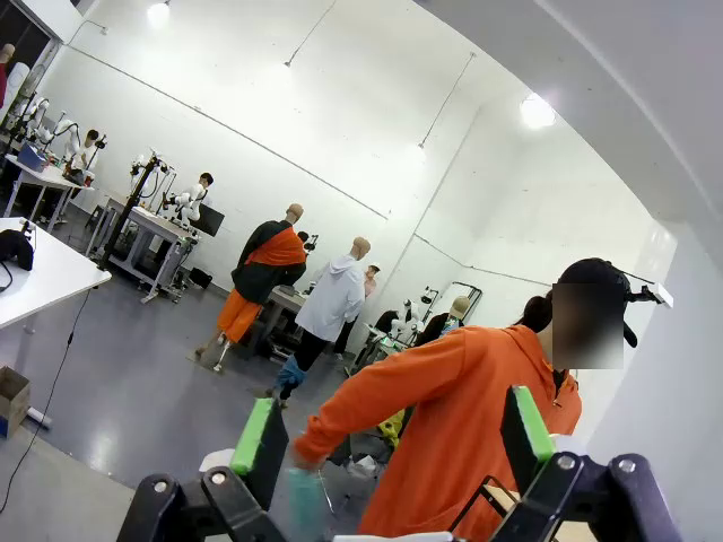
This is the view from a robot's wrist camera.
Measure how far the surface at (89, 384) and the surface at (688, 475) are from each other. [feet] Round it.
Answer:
15ft
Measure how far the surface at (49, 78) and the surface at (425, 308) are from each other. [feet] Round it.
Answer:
25ft
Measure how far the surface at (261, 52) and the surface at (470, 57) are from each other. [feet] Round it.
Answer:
11ft
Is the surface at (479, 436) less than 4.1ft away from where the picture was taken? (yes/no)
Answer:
Yes
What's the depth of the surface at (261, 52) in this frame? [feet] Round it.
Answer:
18ft
